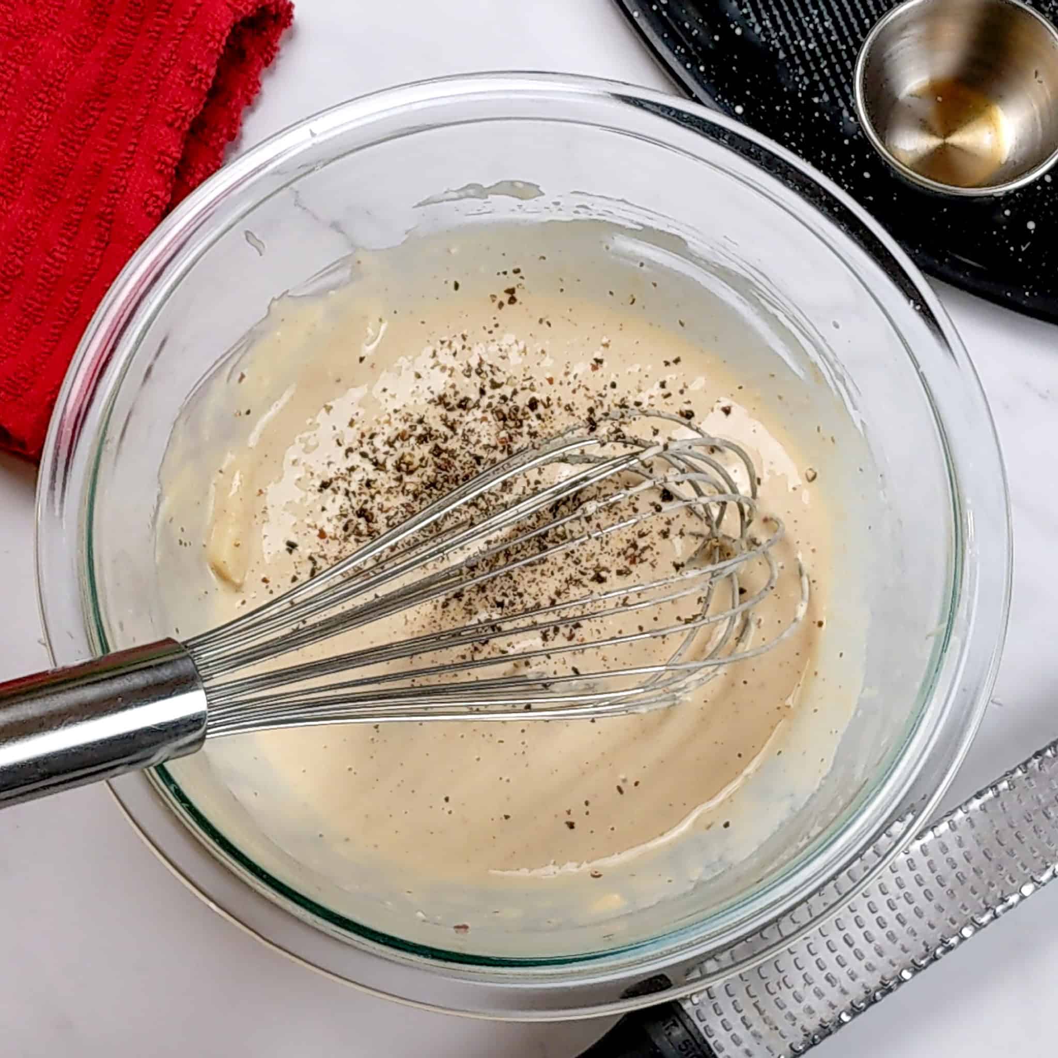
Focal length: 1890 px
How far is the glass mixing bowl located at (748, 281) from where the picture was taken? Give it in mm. Estimated at 488 millimeters.
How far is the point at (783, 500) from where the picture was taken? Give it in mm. Estimated at 489 millimeters.
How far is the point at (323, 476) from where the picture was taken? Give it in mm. Estimated at 483 millimeters.
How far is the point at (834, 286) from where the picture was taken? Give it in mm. Estimated at 468 millimeters.
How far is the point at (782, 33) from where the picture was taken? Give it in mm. Estimated at 511 millimeters.
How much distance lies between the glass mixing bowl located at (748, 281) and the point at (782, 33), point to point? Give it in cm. That's roughly 7.5 centimeters.
